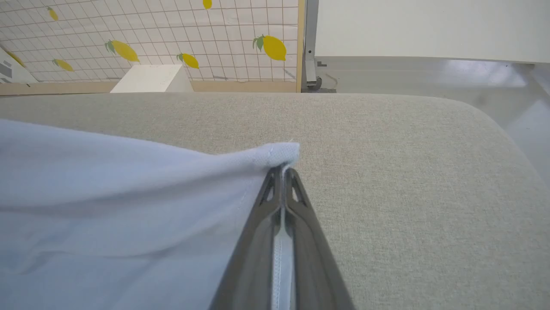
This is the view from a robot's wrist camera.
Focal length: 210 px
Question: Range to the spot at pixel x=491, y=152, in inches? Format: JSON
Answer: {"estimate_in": 10.8}

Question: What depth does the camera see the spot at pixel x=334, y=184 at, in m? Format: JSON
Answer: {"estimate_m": 0.240}

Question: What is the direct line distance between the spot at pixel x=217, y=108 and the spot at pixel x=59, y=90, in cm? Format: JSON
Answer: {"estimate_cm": 123.5}

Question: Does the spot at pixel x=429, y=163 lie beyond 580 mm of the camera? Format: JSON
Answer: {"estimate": false}

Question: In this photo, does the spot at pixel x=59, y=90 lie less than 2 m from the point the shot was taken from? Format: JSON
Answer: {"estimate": true}

